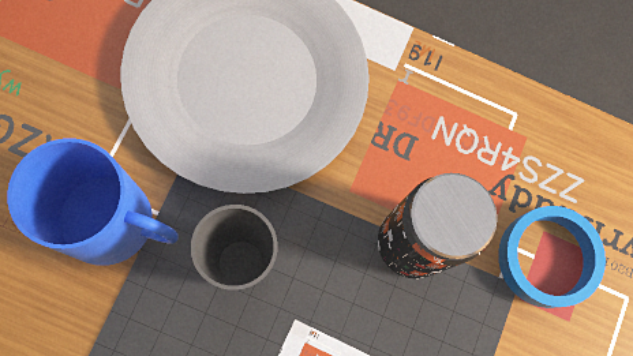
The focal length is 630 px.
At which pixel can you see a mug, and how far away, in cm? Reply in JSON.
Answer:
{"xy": [82, 203], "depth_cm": 58.1}

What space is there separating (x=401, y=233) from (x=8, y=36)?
0.429 metres

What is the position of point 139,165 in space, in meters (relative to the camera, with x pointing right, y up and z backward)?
(-0.167, 0.011, -0.600)

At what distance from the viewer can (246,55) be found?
2.064 feet

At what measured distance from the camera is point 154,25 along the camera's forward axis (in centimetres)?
62.0

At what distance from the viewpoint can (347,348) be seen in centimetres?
57.0

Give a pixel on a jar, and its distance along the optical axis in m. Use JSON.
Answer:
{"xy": [438, 227], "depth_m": 0.459}

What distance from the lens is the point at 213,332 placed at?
565mm

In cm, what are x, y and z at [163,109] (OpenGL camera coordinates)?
(-14.5, 6.4, -60.2)

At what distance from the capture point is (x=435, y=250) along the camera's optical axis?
0.455 meters

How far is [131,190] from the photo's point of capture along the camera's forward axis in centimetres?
50.3

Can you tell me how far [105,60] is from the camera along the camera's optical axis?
0.623 m

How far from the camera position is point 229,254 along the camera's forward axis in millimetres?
579
